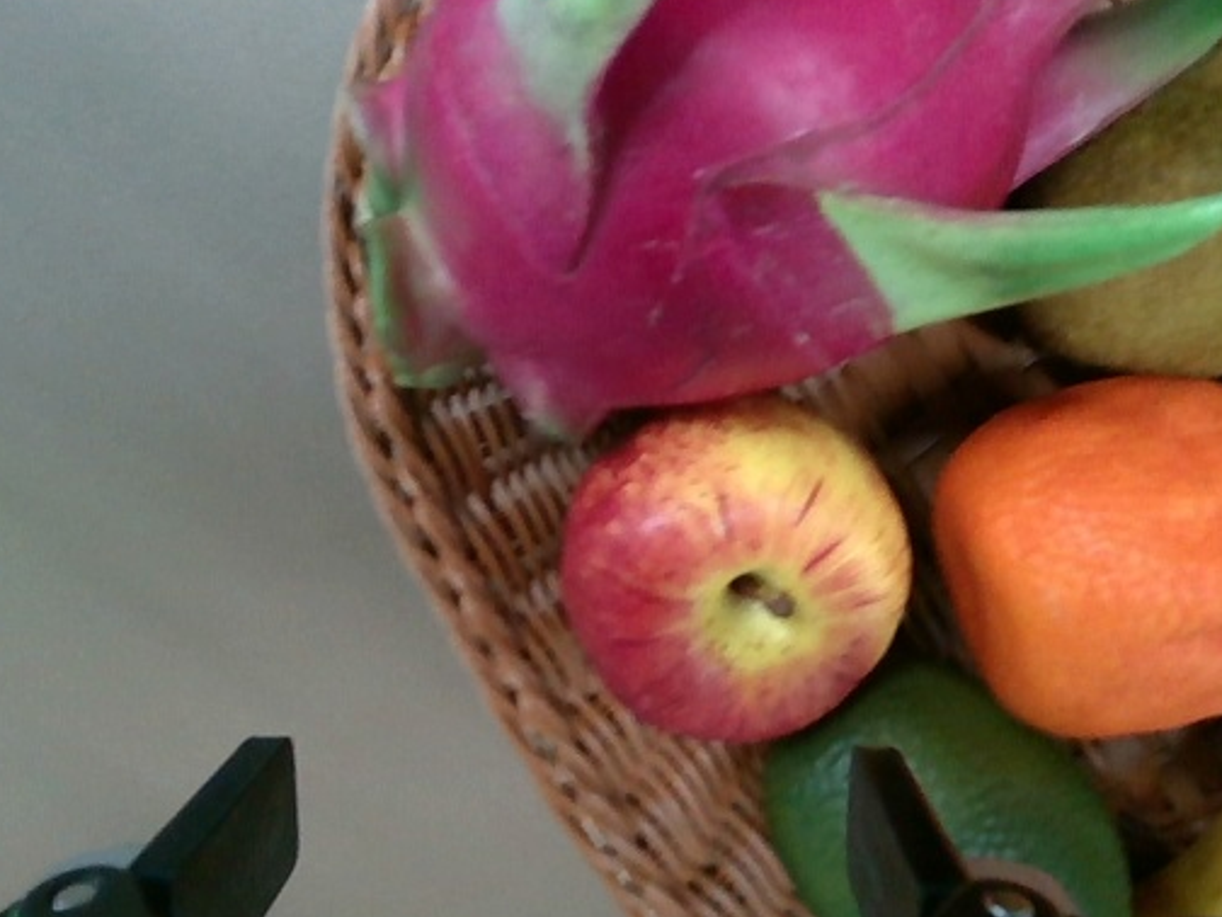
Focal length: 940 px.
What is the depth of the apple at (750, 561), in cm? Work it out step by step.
Physical span ≈ 6.7 cm
Edges: (590, 662), (884, 478)
Span in pixels = √((884 − 590)² + (662 − 478)²) = 347 px
Distance from the camera = focal length × physical span / span in pixels = 940 × 6.7 / 347 = 18.1 cm
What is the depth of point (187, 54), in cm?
26.2
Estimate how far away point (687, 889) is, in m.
0.218
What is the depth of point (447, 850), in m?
0.280
